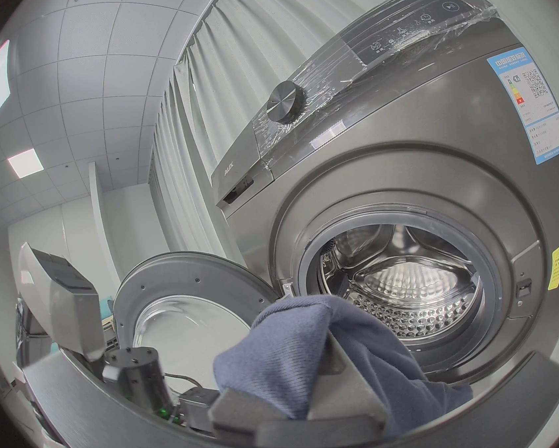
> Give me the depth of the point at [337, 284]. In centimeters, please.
Approx. 51.2 cm.
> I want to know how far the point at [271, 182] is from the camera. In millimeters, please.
Approx. 271 mm.
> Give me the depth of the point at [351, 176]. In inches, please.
Approx. 7.5 in.
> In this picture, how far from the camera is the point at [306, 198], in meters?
Approx. 0.248 m.
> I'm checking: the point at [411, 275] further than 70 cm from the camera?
No.
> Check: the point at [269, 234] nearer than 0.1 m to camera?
No.
